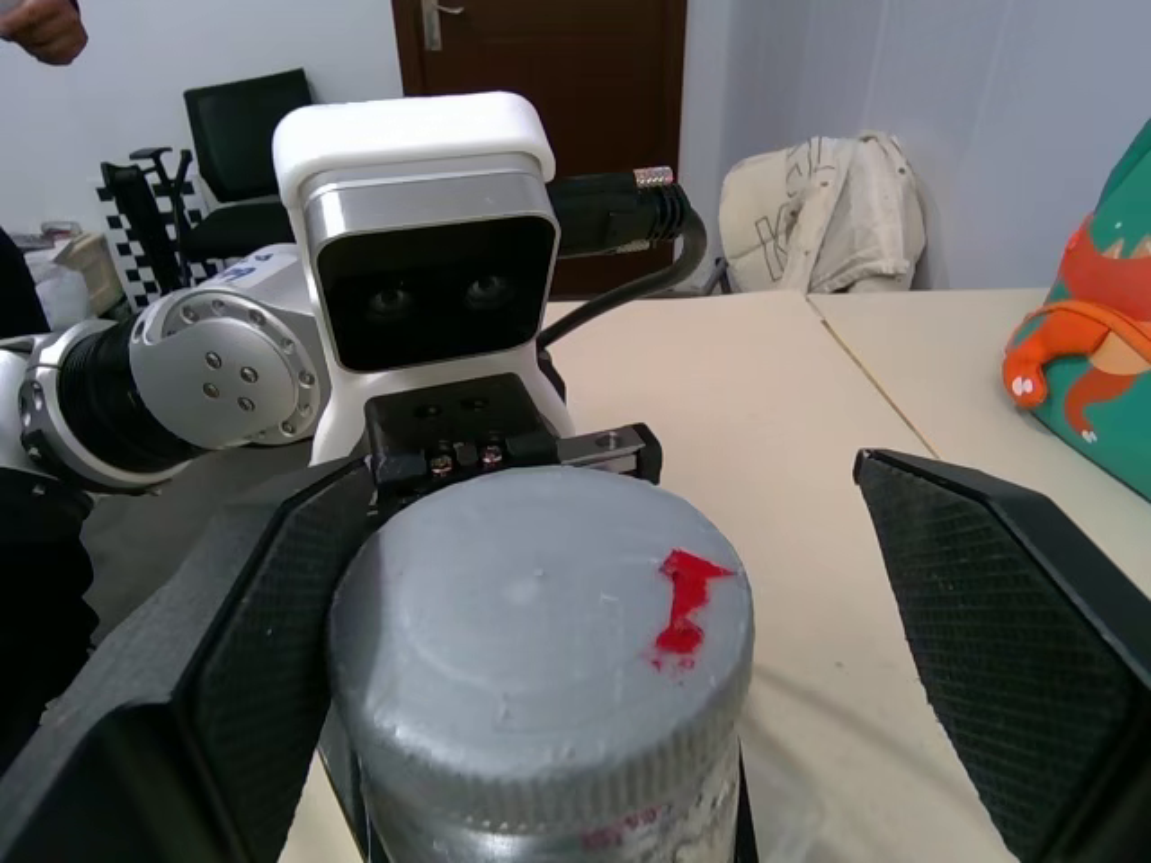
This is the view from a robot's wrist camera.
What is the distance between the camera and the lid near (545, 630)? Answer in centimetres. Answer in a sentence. The lid near (545, 630) sits about 7.3cm away.
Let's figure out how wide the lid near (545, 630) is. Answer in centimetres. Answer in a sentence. I'd estimate 4.4cm.
